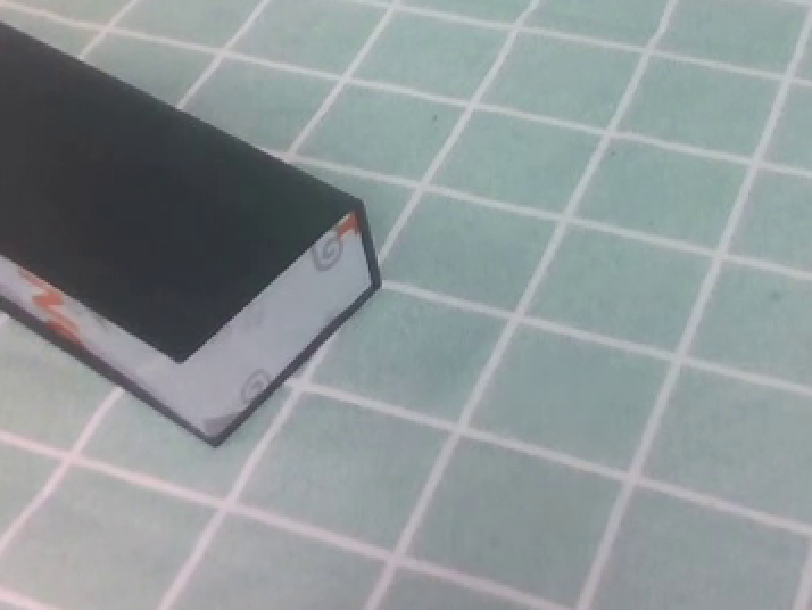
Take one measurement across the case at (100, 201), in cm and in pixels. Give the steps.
True span ≈ 7.4 cm
Edge pixels: (23, 322), (163, 104)
Span in the image = sqrt((163 - 23)^2 + (322 - 104)^2) = 259 px
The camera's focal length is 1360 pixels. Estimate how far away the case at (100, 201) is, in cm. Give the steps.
Distance = focal length * true span / span in the image = 1360 * 7.4 / 259 = 38.9 cm
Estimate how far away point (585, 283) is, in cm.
40.0
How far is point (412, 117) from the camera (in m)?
0.459
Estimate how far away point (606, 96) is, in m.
0.460
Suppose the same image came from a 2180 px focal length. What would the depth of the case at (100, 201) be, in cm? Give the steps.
Distance = focal length * true span / span in the image = 2180 * 7.4 / 259 = 62.3 cm
